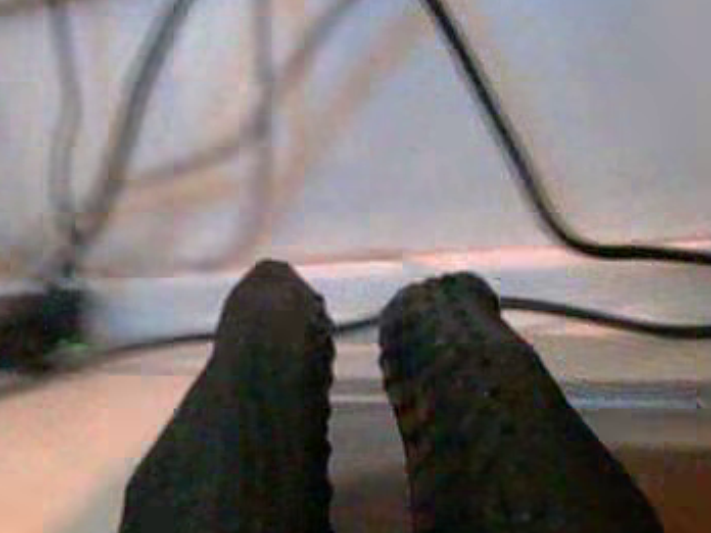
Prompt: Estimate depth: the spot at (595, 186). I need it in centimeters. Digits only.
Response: 37.0

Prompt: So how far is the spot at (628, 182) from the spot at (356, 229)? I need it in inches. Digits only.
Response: 5.1

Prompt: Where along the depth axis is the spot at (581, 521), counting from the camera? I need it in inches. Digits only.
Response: 2.5

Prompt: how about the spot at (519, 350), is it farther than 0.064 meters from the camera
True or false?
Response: True

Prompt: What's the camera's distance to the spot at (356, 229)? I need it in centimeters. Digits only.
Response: 41.4

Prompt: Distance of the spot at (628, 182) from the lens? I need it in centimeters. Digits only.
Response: 36.6

